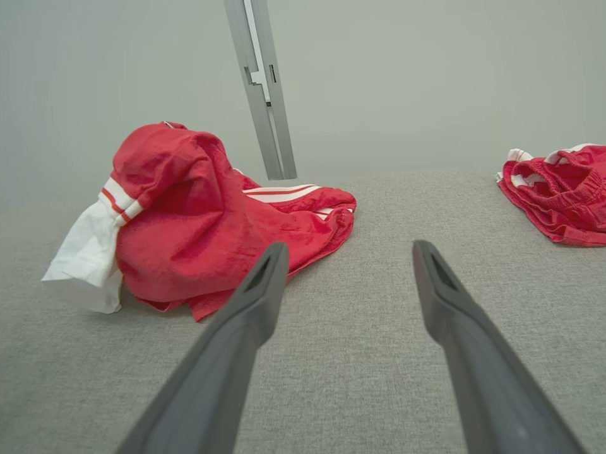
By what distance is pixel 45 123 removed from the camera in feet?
2.68

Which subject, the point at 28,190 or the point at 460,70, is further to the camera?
the point at 28,190

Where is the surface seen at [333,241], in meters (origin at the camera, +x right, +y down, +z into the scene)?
(0.030, 0.014, 0.302)

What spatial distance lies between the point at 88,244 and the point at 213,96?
0.58m

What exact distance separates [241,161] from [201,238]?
0.59 meters

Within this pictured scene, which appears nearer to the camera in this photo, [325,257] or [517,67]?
[325,257]

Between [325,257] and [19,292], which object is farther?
[19,292]

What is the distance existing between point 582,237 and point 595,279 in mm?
44

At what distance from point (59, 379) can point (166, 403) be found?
24.3 centimetres

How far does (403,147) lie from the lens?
2.368ft

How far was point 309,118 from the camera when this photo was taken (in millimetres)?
720

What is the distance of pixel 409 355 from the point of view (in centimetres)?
19.9

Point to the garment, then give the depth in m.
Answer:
[201, 220], 0.235 m

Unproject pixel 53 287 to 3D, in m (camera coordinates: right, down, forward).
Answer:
(-0.184, 0.045, 0.246)

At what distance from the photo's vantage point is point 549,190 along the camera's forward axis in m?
0.30

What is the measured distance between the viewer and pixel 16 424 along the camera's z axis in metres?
0.21

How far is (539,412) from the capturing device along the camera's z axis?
0.05 meters

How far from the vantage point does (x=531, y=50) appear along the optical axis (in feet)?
1.89
